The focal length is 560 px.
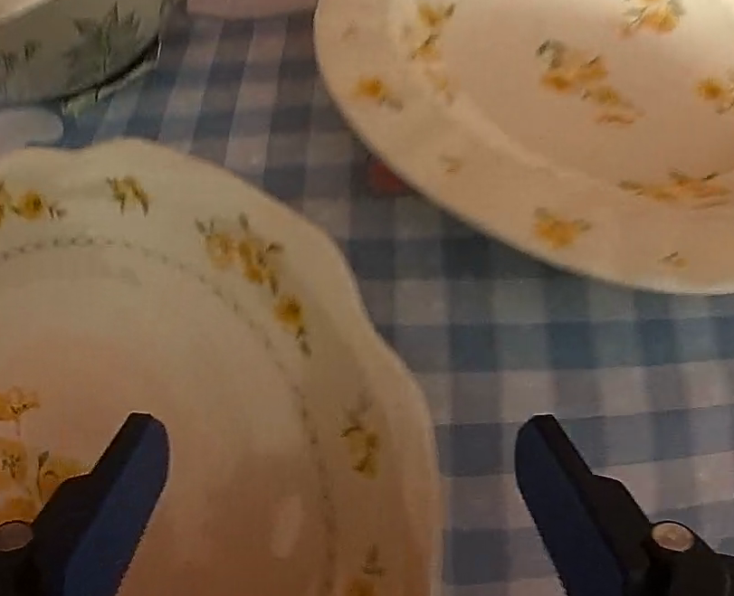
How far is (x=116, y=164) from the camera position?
14.7 centimetres

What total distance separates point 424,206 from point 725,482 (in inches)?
5.13

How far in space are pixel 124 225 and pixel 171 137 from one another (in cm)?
6.0

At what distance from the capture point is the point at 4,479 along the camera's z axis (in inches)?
5.34

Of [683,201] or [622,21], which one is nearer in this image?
[683,201]

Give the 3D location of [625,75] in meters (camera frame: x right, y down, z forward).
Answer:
(0.104, -0.087, 0.192)

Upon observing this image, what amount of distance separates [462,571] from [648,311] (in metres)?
0.096

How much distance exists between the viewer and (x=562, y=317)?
160 millimetres

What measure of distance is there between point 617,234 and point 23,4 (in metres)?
0.260

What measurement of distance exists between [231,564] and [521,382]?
92 mm

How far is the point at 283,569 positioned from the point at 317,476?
0.082 feet

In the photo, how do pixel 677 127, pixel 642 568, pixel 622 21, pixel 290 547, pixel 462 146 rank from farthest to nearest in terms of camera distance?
pixel 622 21 > pixel 677 127 > pixel 462 146 > pixel 290 547 > pixel 642 568

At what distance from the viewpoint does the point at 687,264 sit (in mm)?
127

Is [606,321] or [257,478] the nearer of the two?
[257,478]

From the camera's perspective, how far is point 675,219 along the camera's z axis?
13.4cm

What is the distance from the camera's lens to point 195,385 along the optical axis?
0.142 metres

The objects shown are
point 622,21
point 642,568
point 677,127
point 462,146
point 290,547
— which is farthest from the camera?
point 622,21

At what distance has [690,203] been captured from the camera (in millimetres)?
149

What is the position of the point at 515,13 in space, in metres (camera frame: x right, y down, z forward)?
(0.063, -0.118, 0.206)

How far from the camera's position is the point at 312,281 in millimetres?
128

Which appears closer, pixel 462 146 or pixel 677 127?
pixel 462 146

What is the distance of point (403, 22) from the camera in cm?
17.9

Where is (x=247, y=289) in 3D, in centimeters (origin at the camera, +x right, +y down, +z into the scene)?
(-3.1, -0.2, 14.1)
